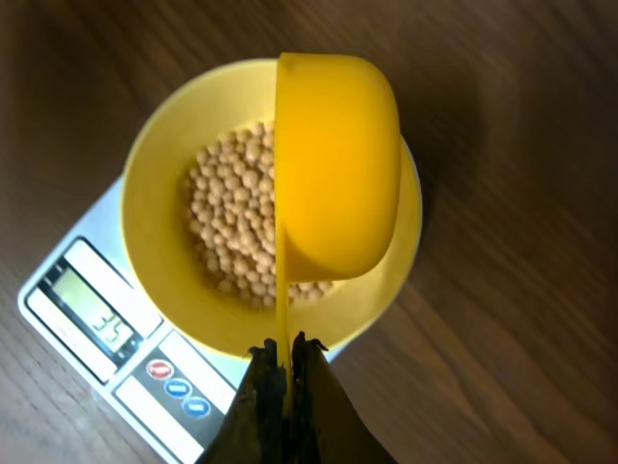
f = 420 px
Which of the spot at (428, 43) and the spot at (271, 204) is at the greater distance from the camera? The spot at (428, 43).
Would you say the spot at (249, 134) sits under 480mm away from the camera? True or false? True.
I'd like to know which is nearer the camera: the spot at (337, 139) or the spot at (386, 344). The spot at (337, 139).
Please verify whether the lens is less than 600mm from the spot at (243, 23). True or false? True.
The spot at (271, 204) is how far from the spot at (428, 43)? 141mm.
What is the distance between the camera and the spot at (81, 213)? 242mm.
